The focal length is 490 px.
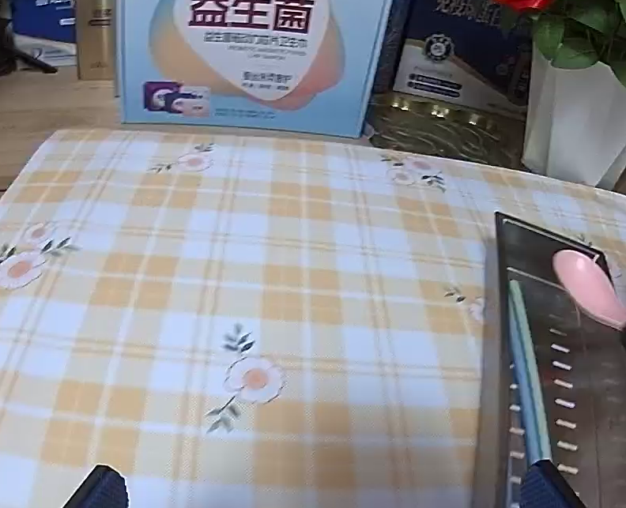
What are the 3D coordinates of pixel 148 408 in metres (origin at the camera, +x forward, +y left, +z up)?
(0.226, 0.083, -0.076)

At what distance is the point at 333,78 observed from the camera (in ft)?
1.659

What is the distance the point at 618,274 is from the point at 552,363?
8.95 inches

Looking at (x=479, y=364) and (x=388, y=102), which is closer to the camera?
(x=479, y=364)

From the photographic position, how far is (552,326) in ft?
0.851

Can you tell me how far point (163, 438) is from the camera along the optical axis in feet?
0.702

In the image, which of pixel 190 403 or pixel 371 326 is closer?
pixel 190 403

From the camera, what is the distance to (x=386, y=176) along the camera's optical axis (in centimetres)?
43.9

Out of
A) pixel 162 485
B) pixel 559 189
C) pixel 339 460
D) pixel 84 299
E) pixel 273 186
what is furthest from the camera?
pixel 559 189

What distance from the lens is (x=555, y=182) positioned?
1.623 ft

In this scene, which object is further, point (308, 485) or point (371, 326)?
point (371, 326)

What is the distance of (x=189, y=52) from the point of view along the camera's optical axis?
1.551 feet

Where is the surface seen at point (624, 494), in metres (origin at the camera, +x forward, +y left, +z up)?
(0.178, -0.152, -0.110)

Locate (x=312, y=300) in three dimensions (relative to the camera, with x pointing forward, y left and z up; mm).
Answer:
(302, 0, -29)

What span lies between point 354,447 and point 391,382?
0.158 ft

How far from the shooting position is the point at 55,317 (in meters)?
0.260

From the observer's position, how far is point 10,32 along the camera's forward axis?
1.970 ft

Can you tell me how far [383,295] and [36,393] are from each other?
0.220 meters

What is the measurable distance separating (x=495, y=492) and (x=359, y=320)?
0.466ft

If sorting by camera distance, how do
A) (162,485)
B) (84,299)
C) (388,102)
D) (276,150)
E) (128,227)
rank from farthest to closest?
(388,102) → (276,150) → (128,227) → (84,299) → (162,485)

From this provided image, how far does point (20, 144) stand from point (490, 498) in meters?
0.555

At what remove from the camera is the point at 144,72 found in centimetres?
48.3

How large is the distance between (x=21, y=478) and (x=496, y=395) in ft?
0.774
